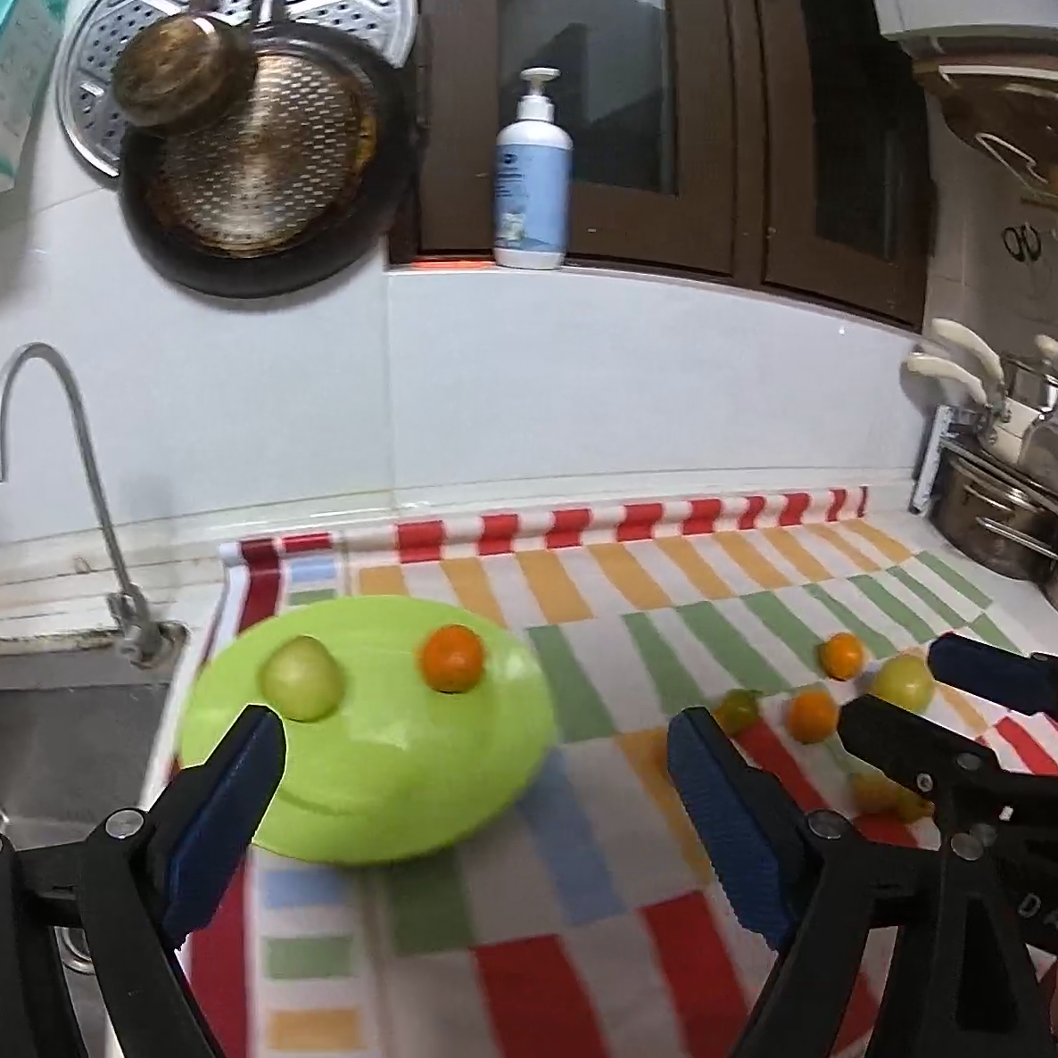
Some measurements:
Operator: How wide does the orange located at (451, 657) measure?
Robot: 4.2cm
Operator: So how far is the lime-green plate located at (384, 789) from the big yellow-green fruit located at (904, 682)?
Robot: 33.9cm
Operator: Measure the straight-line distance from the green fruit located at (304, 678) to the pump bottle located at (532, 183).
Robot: 40.4cm
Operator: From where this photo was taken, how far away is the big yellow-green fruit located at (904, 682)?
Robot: 28.0cm
